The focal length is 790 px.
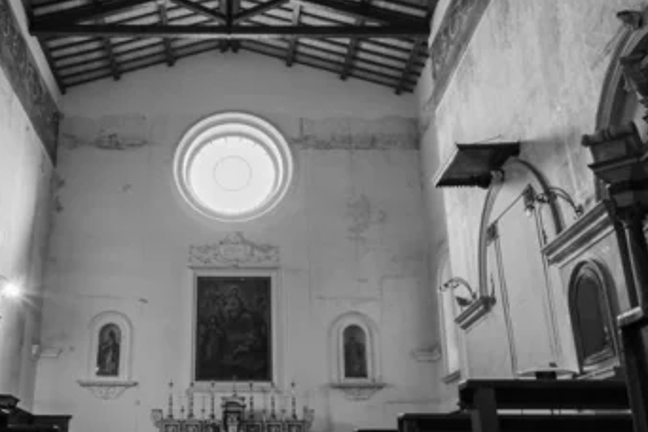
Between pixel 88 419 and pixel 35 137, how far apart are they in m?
5.33

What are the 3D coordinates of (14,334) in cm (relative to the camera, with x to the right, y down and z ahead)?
(-536, 206, 1321)

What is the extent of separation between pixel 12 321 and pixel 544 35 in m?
9.65

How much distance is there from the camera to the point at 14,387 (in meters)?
13.2

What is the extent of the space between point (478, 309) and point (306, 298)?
502 centimetres

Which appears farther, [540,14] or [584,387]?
[540,14]

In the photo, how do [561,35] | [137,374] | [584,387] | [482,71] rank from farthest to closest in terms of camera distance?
1. [137,374]
2. [482,71]
3. [561,35]
4. [584,387]

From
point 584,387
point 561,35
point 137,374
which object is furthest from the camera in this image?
point 137,374

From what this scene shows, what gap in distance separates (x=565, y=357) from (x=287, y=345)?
7.66m

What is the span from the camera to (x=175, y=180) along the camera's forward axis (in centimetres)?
1601

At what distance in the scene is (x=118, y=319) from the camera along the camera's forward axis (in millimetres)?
15013

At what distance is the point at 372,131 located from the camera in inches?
661

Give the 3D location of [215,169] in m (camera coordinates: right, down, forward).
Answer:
(-2.39, -1.01, 17.03)

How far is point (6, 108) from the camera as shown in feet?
40.2

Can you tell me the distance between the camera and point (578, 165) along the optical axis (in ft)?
26.1

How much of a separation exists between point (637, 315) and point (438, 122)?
12.2 m

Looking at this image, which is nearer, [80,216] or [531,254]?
[531,254]

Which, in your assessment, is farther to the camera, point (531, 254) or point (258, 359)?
point (258, 359)

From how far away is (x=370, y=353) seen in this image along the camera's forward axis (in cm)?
1531

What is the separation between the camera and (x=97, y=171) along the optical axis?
52.2ft

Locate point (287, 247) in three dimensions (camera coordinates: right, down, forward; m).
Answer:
(-0.76, 0.62, 15.84)

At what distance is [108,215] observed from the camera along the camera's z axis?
51.5 feet

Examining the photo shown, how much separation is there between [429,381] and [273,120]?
20.1ft
